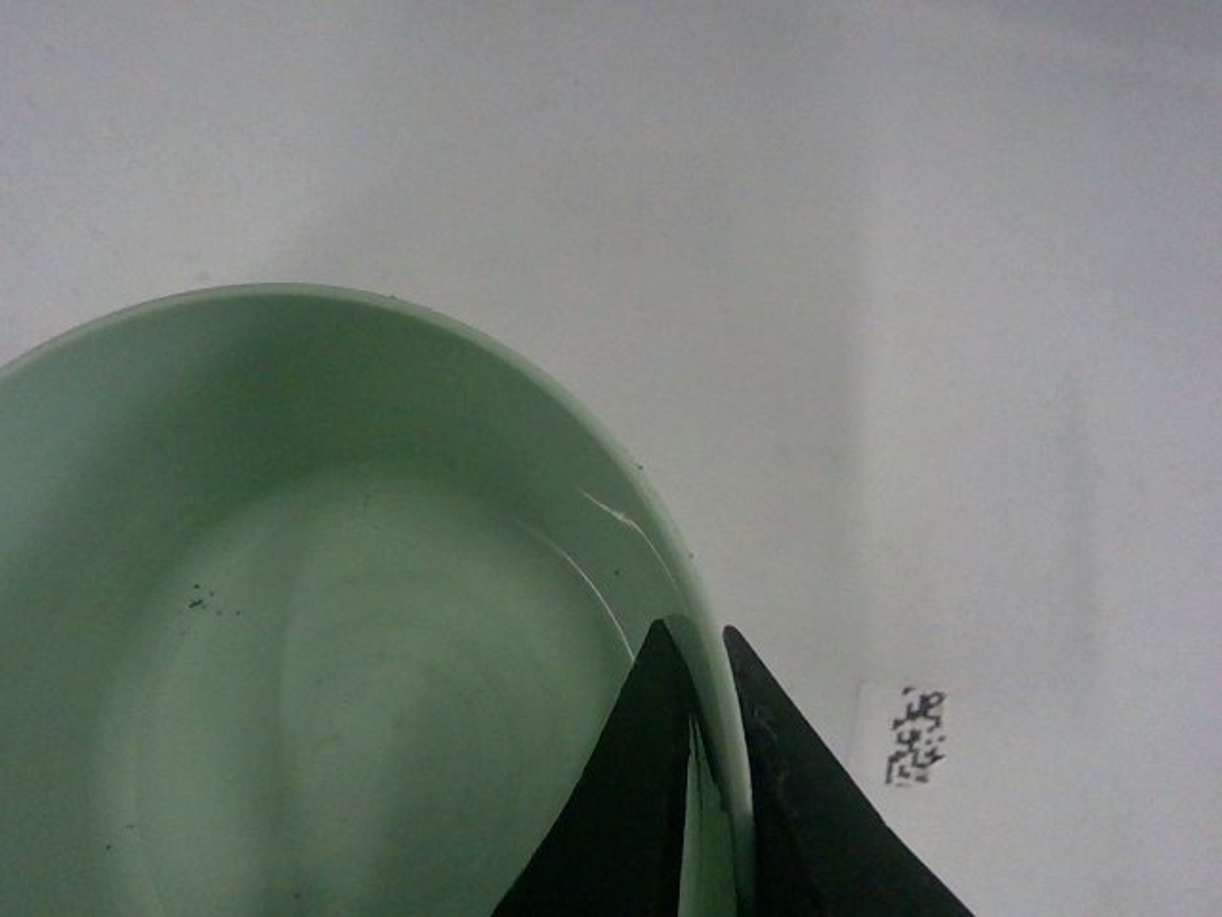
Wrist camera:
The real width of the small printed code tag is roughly 0.02 m.
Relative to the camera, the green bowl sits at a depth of 0.12 m.
